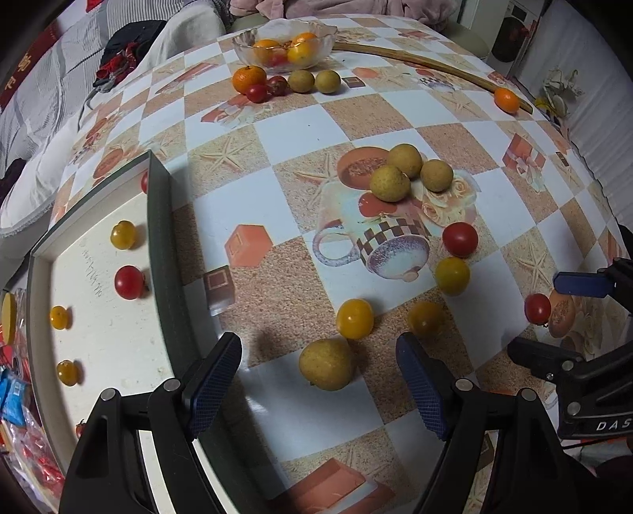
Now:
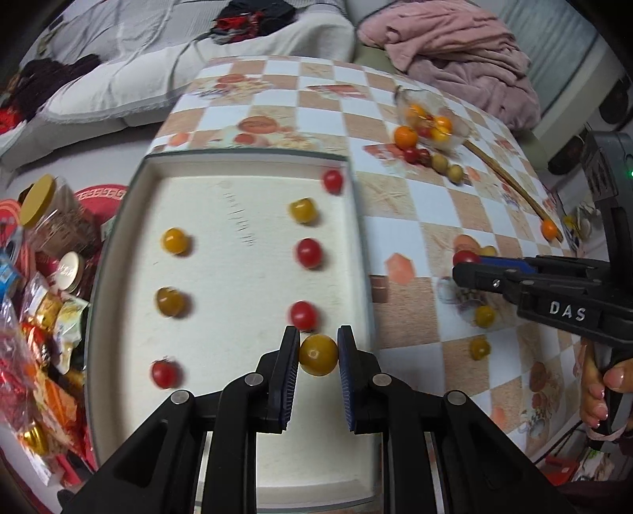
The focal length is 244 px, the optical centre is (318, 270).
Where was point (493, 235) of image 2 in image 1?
[415, 131]
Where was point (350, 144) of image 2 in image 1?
[186, 126]
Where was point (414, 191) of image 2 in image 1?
[263, 132]
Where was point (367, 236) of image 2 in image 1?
[199, 223]
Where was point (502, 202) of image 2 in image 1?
[422, 88]
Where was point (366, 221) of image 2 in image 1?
[196, 205]
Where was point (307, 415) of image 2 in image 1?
hidden
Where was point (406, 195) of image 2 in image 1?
[252, 142]
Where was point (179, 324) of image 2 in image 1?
[83, 388]
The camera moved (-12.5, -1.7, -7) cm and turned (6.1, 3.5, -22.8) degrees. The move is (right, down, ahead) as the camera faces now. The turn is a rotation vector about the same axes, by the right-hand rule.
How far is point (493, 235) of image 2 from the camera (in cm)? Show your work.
Match in image 1: (415, 131)
Lens distortion: too large to triangulate
Depth ≈ 26.8 cm
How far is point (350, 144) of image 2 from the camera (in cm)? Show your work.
Match in image 1: (186, 126)
Lens distortion: too large to triangulate
Depth ≈ 27.7 cm
